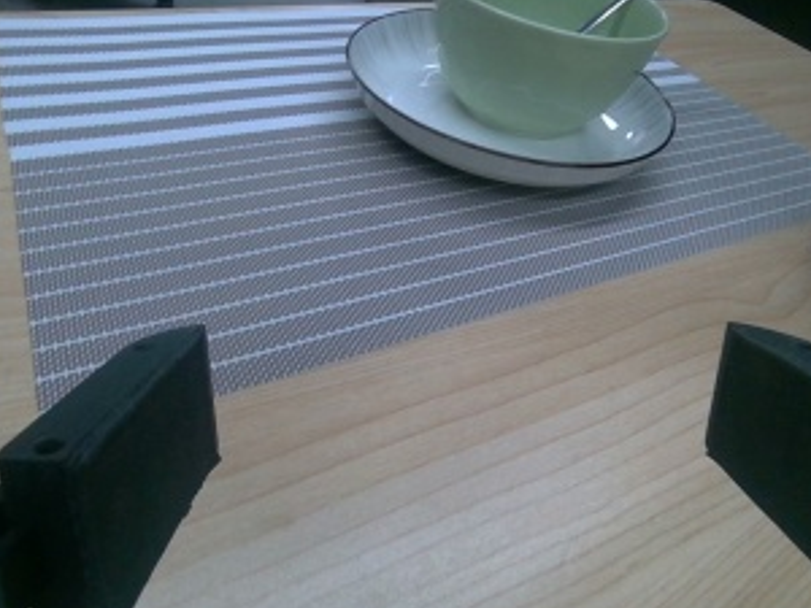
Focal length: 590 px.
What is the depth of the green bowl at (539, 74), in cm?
28.5
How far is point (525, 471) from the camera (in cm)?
19.1
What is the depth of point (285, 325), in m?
0.216
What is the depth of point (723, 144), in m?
0.371
